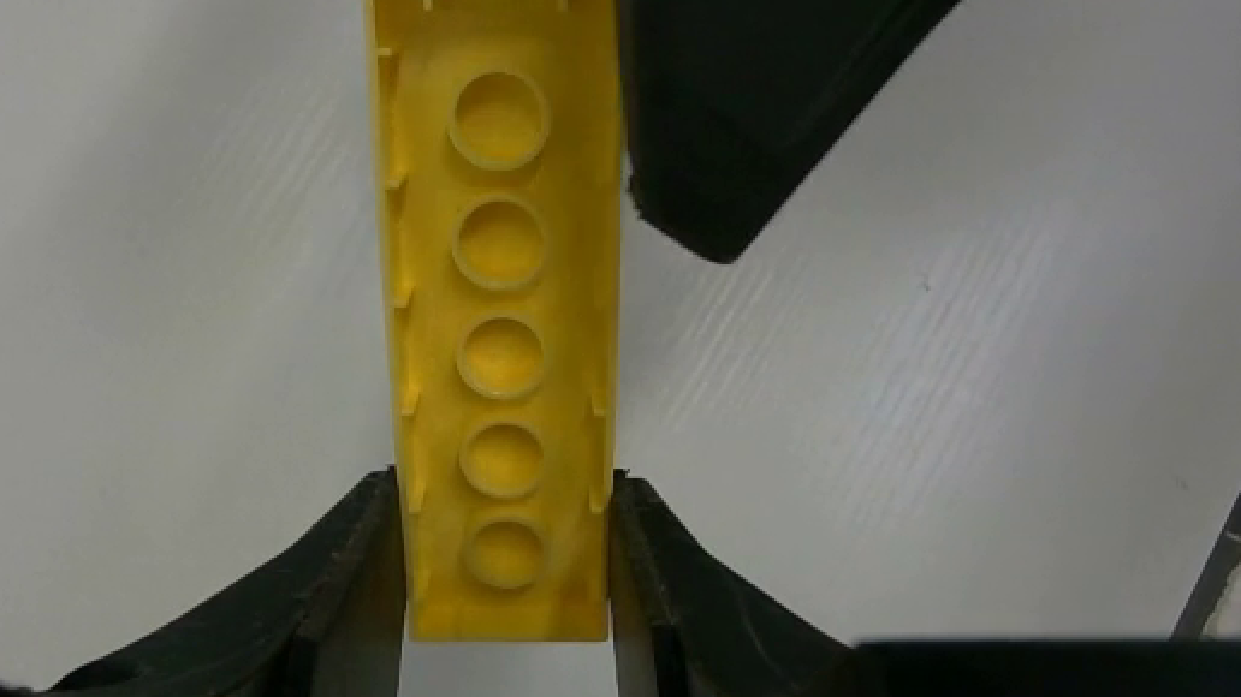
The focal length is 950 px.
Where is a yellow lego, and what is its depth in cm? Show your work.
Location: (491, 75)
Endpoints: (388, 317), (616, 305)
Apparent size = √((616 − 388)² + (317 − 305)²) = 228 px
Actual size ≈ 3.1 cm
Distance from the camera = focal length × actual size ÷ apparent size = 950 × 3.1 ÷ 228 = 12.9 cm
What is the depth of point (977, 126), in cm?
30.5
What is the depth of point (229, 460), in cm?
28.1
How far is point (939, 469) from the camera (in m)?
0.297
